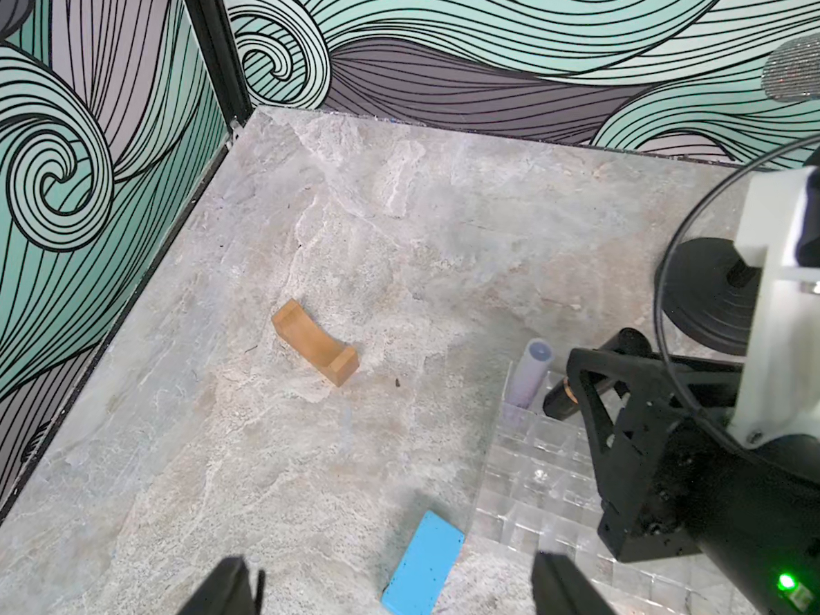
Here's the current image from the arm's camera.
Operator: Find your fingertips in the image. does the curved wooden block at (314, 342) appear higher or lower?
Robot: The curved wooden block at (314, 342) is higher in the image.
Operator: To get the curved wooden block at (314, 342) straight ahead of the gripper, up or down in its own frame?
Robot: It's down in the gripper's frame.
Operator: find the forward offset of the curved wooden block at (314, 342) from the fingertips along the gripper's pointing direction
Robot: 27 cm along the approach axis.
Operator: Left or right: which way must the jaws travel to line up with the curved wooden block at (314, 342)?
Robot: Easy: left.
